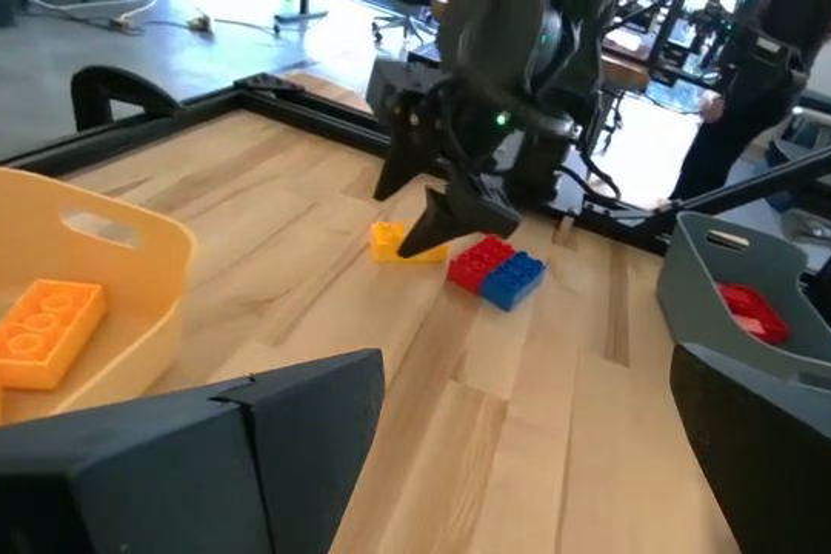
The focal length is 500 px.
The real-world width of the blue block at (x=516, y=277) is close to 34 millimeters.
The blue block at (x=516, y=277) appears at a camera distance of 427 millimeters.
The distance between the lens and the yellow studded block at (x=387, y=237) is 423 millimeters.
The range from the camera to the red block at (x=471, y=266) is 425 millimeters.
